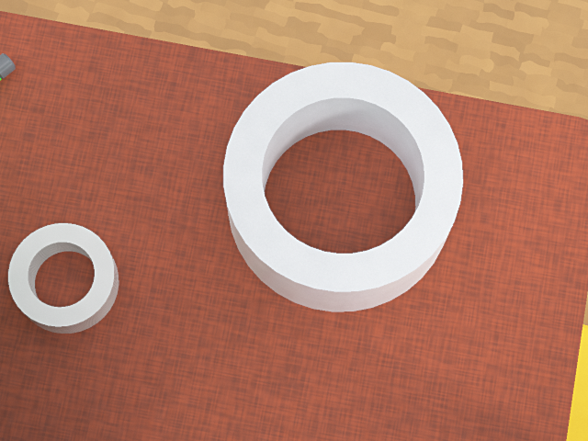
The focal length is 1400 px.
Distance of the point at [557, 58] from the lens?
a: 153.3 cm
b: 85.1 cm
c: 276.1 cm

a

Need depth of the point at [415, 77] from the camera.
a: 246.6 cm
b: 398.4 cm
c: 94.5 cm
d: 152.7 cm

d

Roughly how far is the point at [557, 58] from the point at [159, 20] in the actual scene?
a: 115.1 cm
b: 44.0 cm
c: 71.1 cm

b

